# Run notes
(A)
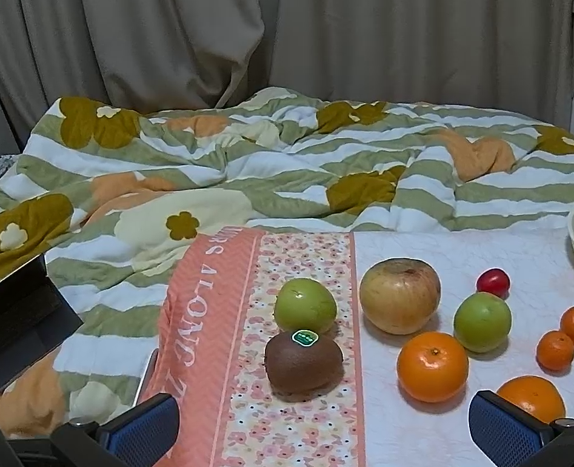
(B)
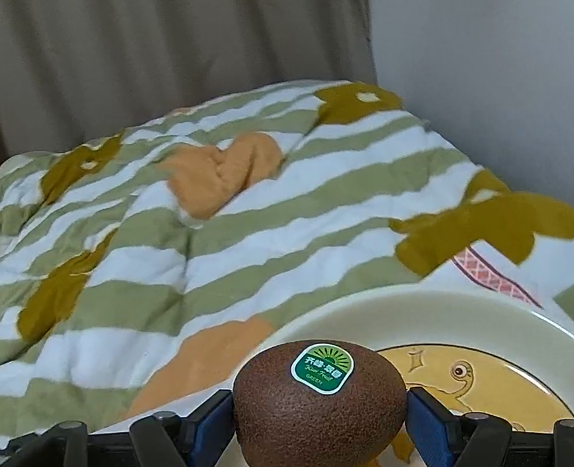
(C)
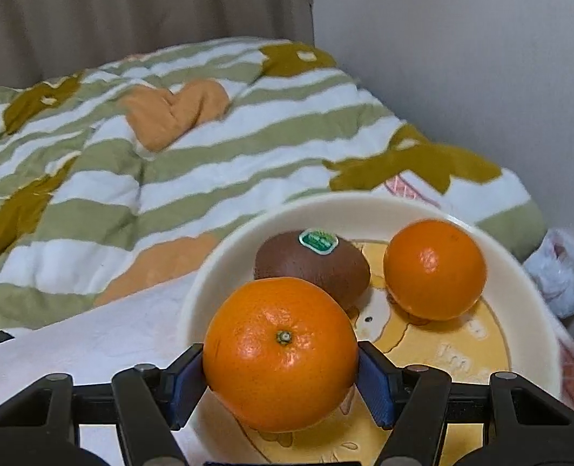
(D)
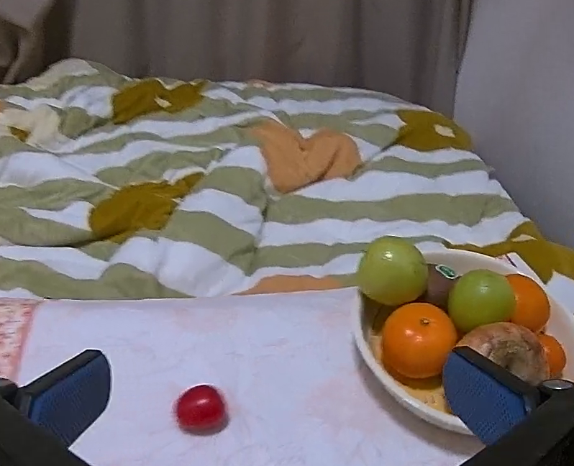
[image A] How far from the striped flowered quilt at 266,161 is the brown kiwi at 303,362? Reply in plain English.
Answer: From the brown kiwi at 303,362 to the striped flowered quilt at 266,161 it is 782 millimeters.
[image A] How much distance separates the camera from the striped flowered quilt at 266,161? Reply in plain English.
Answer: The camera is separated from the striped flowered quilt at 266,161 by 1075 millimeters.
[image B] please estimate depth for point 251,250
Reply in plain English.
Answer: Point 251,250 lies at roughly 613 millimeters from the camera.
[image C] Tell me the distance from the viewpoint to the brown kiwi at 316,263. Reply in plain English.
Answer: Relative to the camera, the brown kiwi at 316,263 sits at a depth of 205 millimeters.
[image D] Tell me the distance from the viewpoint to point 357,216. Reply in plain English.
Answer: The distance between the camera and point 357,216 comes out to 915 millimeters.
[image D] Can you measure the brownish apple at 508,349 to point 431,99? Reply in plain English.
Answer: A string stretched from the brownish apple at 508,349 to point 431,99 would measure 1315 millimeters.
